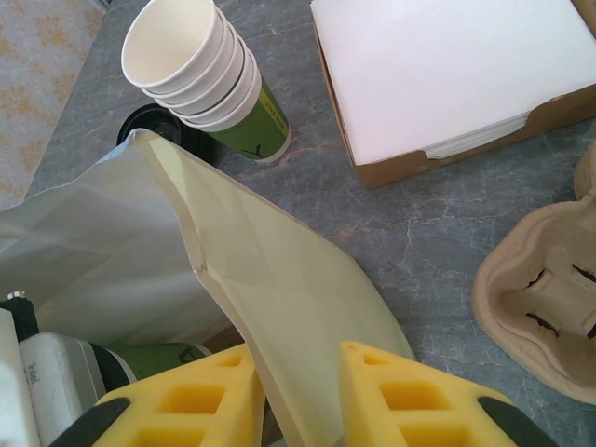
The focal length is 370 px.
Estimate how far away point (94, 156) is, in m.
0.545
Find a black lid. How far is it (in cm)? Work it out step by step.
Position in the image: (152, 116)
Opposite edges: (124, 121), (212, 139)
Size in pixels = √((212 − 124)² + (139 − 121)²) = 90 px
Physical size ≈ 10.2 cm
Distance = focal length × physical size ÷ size in pixels = 370 × 10.2 ÷ 90 = 41.9 cm
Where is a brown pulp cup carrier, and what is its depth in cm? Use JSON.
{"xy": [535, 284], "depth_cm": 25.6}
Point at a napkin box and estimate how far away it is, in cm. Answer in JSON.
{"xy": [568, 109], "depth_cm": 28.3}
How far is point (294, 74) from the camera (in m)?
0.441
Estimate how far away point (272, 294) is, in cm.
10.1
